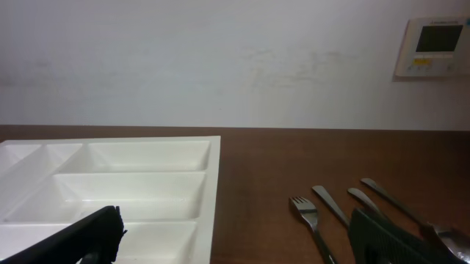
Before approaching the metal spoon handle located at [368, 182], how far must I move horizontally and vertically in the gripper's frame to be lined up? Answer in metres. right 0.236 metres, down 0.183 metres
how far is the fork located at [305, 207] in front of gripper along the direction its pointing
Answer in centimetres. 20.6 centimetres
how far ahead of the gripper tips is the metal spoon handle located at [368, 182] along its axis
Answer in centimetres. 27.1 centimetres
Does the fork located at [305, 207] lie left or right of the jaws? right
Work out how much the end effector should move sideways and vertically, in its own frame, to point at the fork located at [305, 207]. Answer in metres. right 0.108 metres, down 0.182 metres
